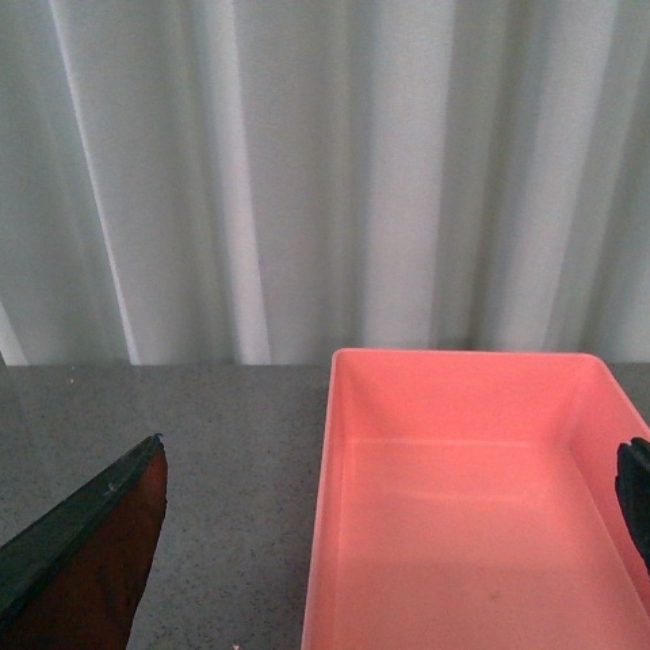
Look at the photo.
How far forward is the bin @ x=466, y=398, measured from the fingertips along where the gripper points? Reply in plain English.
13.6 inches or so.
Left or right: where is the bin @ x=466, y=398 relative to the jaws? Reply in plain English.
The answer is right.
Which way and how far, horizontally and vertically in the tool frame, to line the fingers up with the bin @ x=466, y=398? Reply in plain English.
Move 4.5 inches right and 9.8 inches down.
